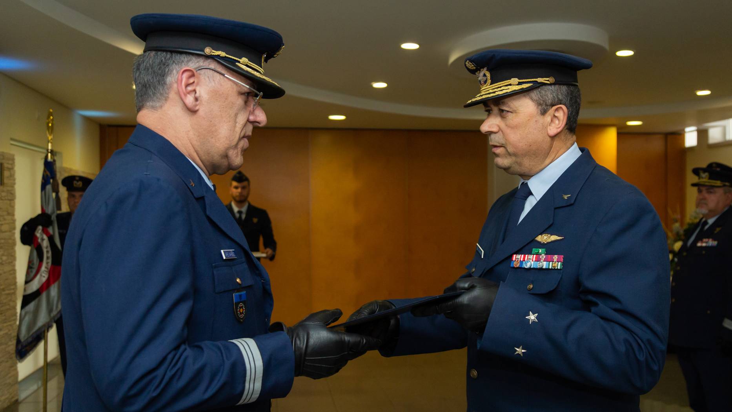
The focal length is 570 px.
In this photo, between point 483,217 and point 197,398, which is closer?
point 197,398

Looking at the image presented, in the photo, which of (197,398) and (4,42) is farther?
(4,42)

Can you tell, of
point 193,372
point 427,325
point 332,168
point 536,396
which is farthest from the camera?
point 332,168

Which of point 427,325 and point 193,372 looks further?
point 427,325

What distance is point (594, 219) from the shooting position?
142 cm

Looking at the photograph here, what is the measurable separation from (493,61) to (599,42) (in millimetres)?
2802

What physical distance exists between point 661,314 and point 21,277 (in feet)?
17.6

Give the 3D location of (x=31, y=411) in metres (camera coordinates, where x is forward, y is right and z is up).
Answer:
(4.33, -2.56, -1.57)

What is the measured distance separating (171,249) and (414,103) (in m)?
6.01

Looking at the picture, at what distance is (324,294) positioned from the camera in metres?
8.02

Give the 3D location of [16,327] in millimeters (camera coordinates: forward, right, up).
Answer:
(4508, -2787, -971)

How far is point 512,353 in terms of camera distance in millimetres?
1360

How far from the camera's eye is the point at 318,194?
26.3 ft

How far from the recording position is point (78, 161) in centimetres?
638

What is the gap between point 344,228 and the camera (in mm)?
8070

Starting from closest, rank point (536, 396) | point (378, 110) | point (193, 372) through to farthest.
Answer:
point (193, 372) → point (536, 396) → point (378, 110)

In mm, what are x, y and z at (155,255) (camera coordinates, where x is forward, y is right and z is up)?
(1014, -378, -88)

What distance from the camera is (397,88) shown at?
19.3 ft

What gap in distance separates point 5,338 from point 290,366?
13.5 feet

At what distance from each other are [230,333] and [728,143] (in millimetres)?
8828

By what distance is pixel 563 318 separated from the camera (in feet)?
4.35

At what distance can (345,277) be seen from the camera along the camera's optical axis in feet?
26.5

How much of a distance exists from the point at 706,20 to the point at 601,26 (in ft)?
2.17
